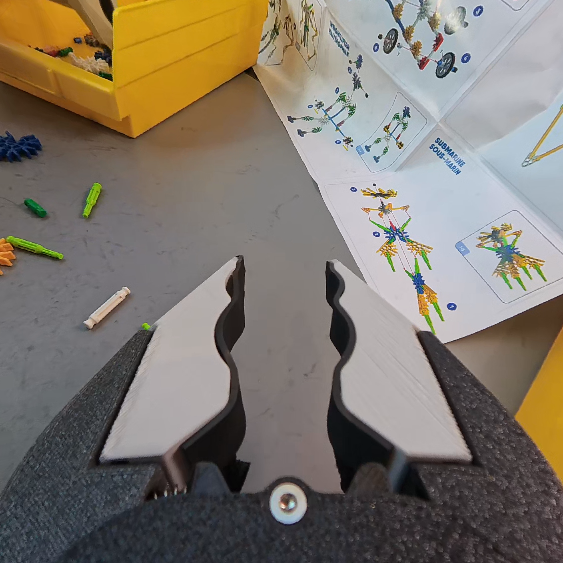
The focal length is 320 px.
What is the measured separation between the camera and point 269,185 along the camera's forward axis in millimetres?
320

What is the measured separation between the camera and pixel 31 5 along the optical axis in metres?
0.375

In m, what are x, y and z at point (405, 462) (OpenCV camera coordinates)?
(0.024, 0.035, 0.060)

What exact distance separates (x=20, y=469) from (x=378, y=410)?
0.075 meters

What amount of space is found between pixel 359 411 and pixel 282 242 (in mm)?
216

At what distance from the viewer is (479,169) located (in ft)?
0.938

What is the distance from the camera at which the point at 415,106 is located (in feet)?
1.029

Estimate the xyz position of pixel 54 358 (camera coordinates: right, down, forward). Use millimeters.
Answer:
(-131, 45, 187)

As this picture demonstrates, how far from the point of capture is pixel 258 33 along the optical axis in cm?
44.7

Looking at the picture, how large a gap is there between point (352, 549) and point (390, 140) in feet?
1.208

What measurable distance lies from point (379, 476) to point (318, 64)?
1.536 feet

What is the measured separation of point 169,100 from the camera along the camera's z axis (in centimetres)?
34.7

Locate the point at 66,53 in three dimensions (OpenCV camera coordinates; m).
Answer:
(-0.252, -0.265, 0.398)

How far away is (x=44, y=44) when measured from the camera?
0.400m

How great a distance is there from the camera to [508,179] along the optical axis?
268 mm

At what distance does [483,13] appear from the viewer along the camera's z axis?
267mm
